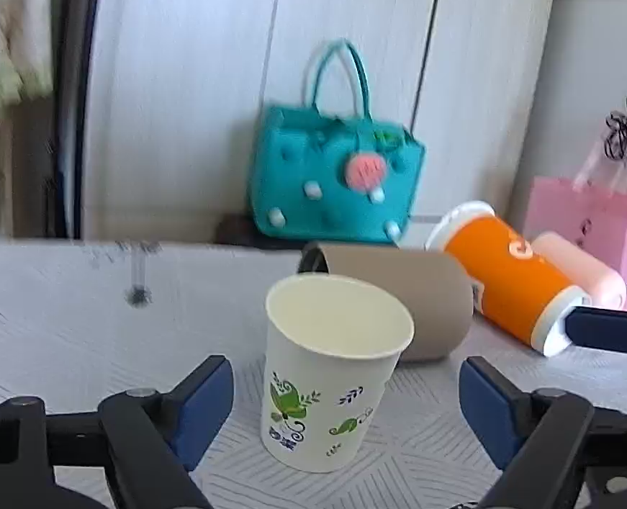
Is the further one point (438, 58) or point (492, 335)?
point (438, 58)

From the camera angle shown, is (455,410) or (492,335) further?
(492,335)

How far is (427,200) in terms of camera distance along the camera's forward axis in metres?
1.246

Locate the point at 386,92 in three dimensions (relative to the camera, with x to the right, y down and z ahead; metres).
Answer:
(0.154, -0.343, 1.097)

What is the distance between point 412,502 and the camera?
236mm

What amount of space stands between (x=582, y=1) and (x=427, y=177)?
59.4 centimetres

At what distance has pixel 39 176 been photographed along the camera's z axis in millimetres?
1162

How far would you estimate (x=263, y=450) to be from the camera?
258mm

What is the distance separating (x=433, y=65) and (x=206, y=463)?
105.5cm

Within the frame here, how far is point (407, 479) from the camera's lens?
9.85 inches

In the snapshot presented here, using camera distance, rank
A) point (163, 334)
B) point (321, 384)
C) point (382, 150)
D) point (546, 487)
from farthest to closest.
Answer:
point (382, 150), point (163, 334), point (321, 384), point (546, 487)

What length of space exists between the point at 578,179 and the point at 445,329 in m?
0.879

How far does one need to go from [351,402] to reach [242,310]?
0.562 feet

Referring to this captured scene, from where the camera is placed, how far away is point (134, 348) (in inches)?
12.38

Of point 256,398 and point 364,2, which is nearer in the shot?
point 256,398

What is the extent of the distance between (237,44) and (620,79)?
81.1cm

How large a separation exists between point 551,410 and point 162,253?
15.26 inches

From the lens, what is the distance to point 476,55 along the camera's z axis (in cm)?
113.1

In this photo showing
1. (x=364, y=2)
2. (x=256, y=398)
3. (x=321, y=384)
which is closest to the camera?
(x=321, y=384)

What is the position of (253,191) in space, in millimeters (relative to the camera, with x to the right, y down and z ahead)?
(-111, -115, 974)

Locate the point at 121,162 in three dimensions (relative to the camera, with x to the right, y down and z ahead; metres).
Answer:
(-0.367, -0.173, 0.968)

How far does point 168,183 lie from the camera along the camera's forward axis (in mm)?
1016

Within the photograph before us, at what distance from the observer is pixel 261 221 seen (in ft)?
3.084
